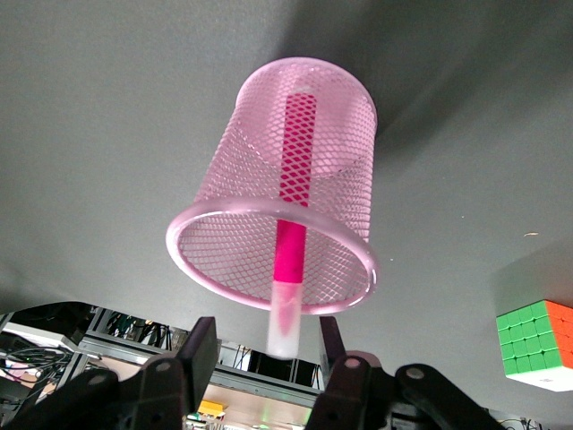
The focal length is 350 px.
How far must the jaws travel forward to reach the level of the small colour cube (inches)? Just the number.
5.8
Relative to the gripper, how far over to the left or right is the small colour cube (inches)?
right: 9.2
Quick one: gripper-relative move to the pink marker, all three components (inches)?
right: 0.3, up: 0.3 and back: 0.3
